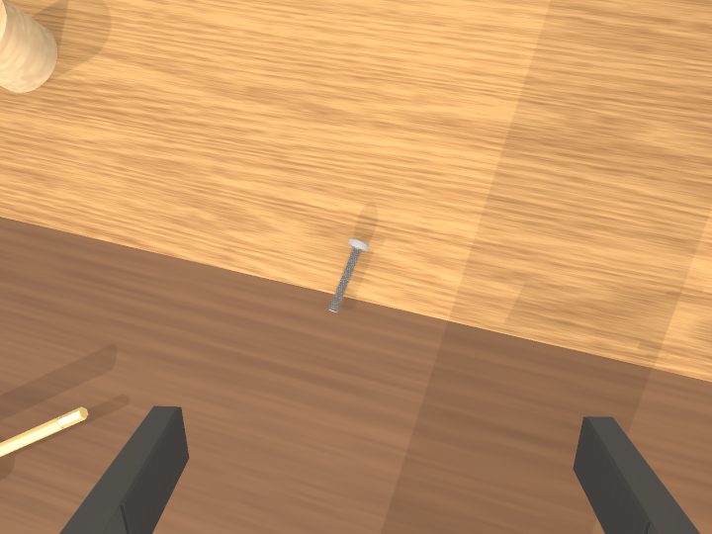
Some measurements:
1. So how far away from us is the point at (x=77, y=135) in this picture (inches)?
8in
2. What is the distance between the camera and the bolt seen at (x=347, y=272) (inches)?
7in
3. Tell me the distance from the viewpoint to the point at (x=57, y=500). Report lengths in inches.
8in
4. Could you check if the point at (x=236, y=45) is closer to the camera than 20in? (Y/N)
Y
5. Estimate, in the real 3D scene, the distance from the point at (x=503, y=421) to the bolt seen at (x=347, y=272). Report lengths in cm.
8cm
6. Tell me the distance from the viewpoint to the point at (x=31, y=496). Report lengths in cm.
21cm
